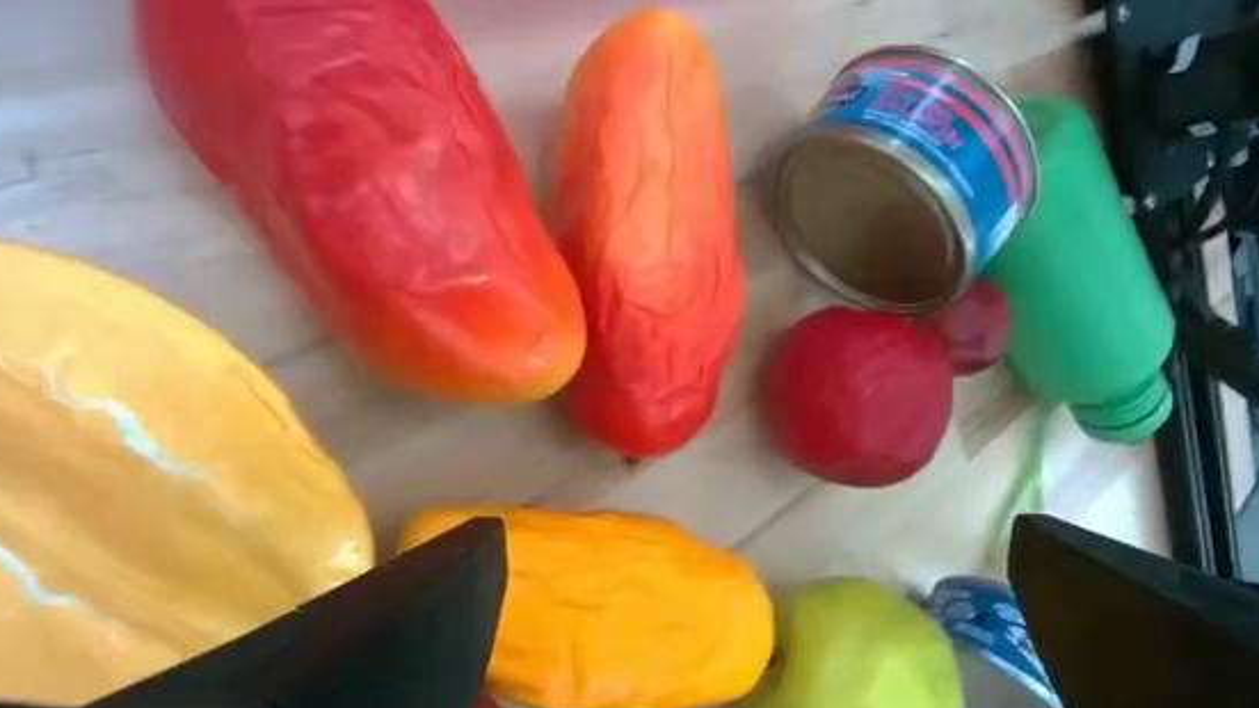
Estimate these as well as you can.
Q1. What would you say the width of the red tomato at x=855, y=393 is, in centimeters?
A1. About 6.8 cm

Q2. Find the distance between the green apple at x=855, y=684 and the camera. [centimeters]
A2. About 23.3 cm

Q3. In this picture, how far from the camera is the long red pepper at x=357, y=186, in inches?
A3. About 5.7 in

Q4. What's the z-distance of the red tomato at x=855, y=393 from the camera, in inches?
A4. About 9.6 in

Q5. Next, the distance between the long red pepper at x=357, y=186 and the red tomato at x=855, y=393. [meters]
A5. About 0.158 m

